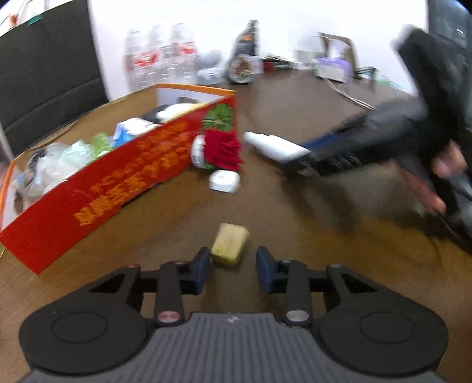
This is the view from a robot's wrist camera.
Suppose the bottle near (274, 145) and the yellow block near (230, 243) were aligned directly in front of the lens, one behind the other. Which would hide the other, the bottle near (274, 145) or the yellow block near (230, 243)? Answer: the yellow block
Picture a shutter sliding up over the image from the bottom. Which gets covered first: the yellow block near (230, 243) or the bottle near (274, 145)? Answer: the yellow block
If the two objects were slid sideways until they lined up along the camera's line of sight, which would be blocked from view, the bottle near (274, 145) or the yellow block near (230, 243)? Answer: the bottle
